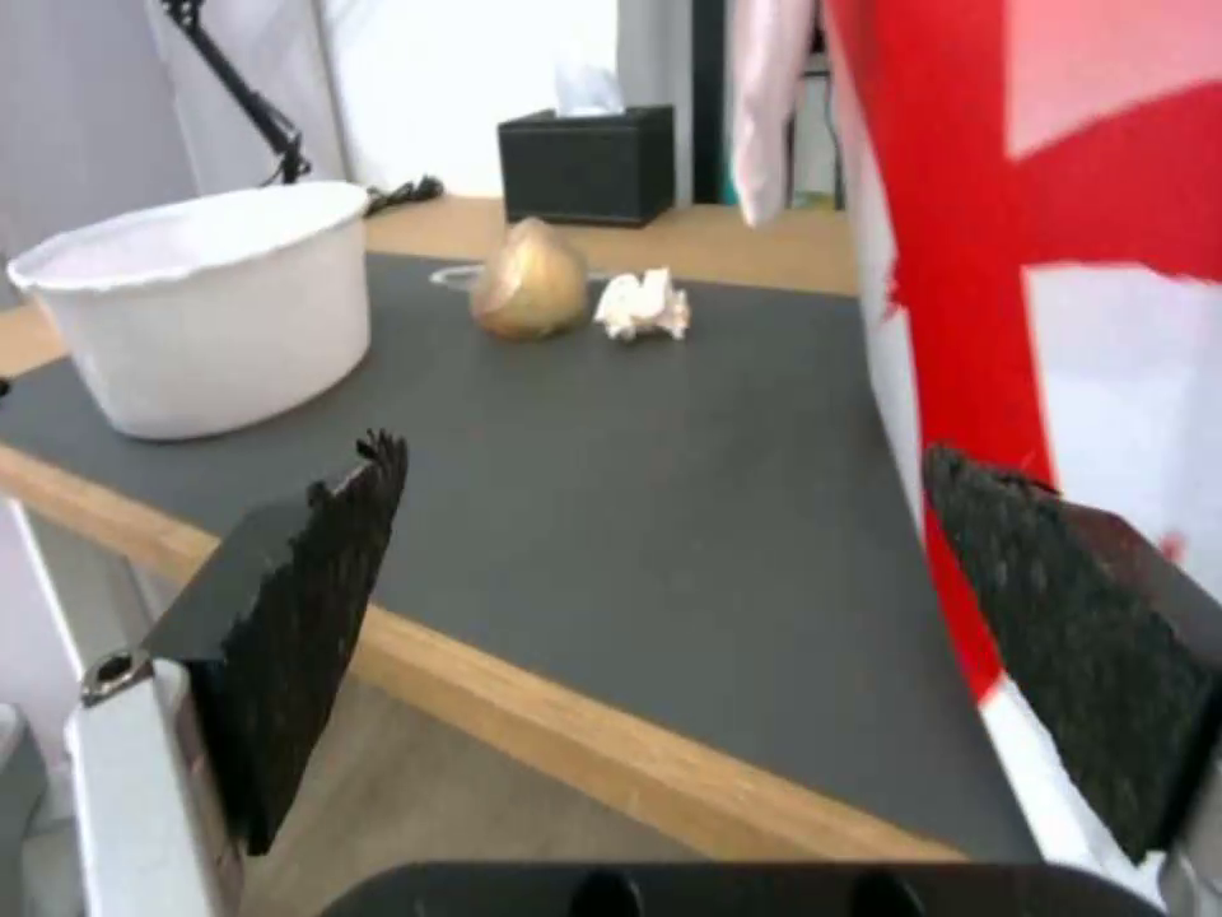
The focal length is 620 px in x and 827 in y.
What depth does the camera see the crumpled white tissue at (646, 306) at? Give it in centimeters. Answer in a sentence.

The distance between the lens and the crumpled white tissue at (646, 306) is 47.4 centimeters.

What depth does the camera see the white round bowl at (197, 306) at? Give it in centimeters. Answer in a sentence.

The distance between the lens and the white round bowl at (197, 306) is 37.6 centimeters.

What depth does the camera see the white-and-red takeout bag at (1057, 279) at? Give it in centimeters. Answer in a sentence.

The distance between the lens and the white-and-red takeout bag at (1057, 279) is 14.5 centimeters.

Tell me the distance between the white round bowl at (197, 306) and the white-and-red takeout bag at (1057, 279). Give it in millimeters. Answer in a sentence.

Going straight from the white round bowl at (197, 306) to the white-and-red takeout bag at (1057, 279) covers 429 millimeters.

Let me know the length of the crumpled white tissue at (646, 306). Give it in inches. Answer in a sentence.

The estimate for the length of the crumpled white tissue at (646, 306) is 2.8 inches.

